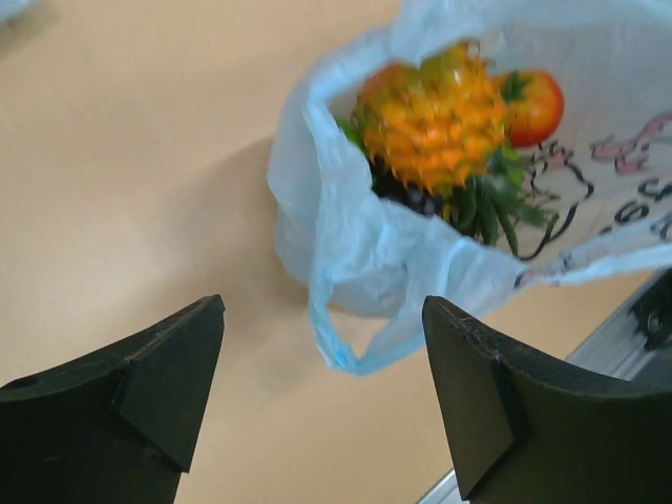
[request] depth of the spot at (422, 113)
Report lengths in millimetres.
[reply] ~264 mm
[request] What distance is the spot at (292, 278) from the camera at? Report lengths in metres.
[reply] ~0.379 m
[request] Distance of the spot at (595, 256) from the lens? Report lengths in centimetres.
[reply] ~26.5 cm
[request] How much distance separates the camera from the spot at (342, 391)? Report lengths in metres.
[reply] ~0.393 m
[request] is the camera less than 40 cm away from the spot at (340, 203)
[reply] yes
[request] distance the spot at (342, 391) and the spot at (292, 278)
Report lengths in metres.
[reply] ~0.119 m
